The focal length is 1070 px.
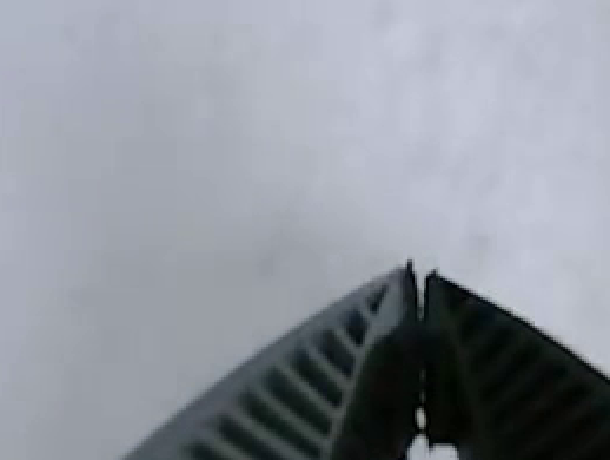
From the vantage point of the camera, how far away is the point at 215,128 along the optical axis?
20.0cm

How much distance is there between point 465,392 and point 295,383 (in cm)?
1.7

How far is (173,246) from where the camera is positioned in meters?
0.20

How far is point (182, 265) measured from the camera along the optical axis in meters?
0.19

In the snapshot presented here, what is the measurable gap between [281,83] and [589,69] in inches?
2.23

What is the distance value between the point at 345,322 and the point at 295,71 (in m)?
0.09

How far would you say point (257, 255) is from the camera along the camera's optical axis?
0.622 ft

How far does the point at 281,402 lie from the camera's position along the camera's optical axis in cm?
11.0

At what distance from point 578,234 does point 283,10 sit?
7.1cm

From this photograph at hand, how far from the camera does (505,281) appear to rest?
0.575ft

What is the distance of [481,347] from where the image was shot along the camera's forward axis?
0.12m

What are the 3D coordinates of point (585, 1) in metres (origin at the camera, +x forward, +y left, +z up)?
(0.185, -0.050, 0.041)

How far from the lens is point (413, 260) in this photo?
0.18 meters

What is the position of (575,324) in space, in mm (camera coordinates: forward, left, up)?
(170, -43, -15)

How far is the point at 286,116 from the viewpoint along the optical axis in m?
0.20

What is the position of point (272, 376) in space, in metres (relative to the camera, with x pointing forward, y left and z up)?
(0.114, 0.003, -0.015)
